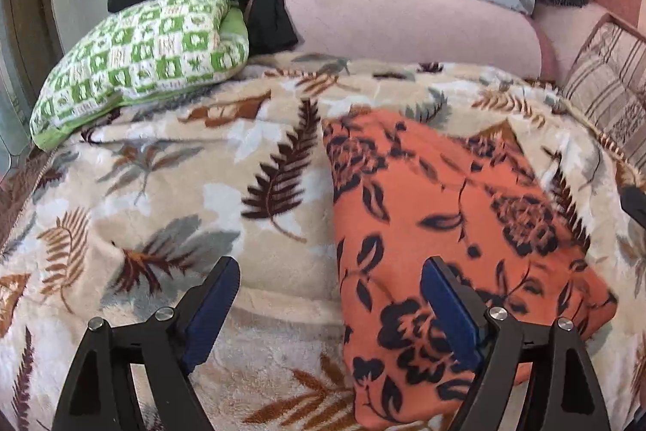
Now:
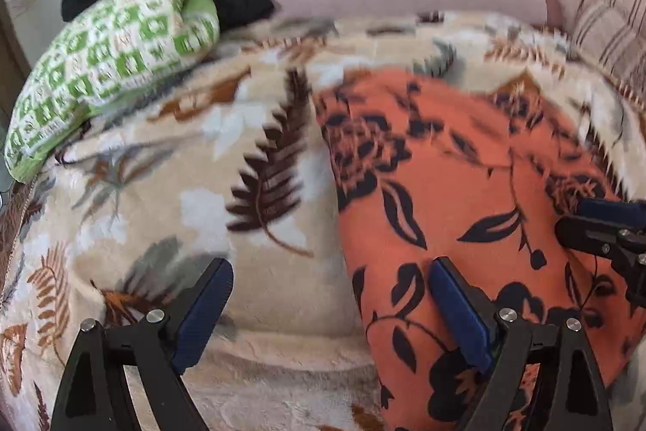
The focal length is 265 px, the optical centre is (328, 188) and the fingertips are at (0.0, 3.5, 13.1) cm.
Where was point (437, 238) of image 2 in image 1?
[397, 222]
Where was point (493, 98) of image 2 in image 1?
[465, 141]
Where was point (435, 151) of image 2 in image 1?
[405, 167]
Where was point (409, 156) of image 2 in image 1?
[386, 166]
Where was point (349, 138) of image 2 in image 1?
[346, 153]
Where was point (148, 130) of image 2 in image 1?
[178, 129]
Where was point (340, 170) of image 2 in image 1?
[337, 175]
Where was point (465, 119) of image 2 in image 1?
[435, 153]
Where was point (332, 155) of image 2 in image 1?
[333, 165]
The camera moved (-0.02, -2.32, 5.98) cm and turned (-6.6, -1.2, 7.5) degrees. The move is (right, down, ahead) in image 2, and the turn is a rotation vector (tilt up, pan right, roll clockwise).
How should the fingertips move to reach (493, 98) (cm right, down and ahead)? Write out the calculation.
Same point in image 1: (465, 141)
Lens distortion: too large to triangulate
Estimated depth ≈ 18.8 cm
Right of the camera ≈ 14.3 cm
Down from the camera ≈ -7.8 cm
From the fingertips = (right, down, depth) - fingertips = (14.3, -7.8, 18.8) - (0.0, 3.5, 13.1) = (14.3, -11.3, 5.7) cm
Would the fingertips close on that exact spot? no
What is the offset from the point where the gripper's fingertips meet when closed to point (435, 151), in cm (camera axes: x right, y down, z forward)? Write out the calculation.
Same point in image 1: (405, 167)
Lens distortion: too large to triangulate
Estimated depth ≈ 13.9 cm
Right of the camera ≈ 6.0 cm
Down from the camera ≈ -2.1 cm
From the fingertips = (right, down, depth) - fingertips = (6.0, -2.1, 13.9) - (0.0, 3.5, 13.1) = (6.0, -5.6, 0.8) cm
Would the fingertips close on that exact spot? no
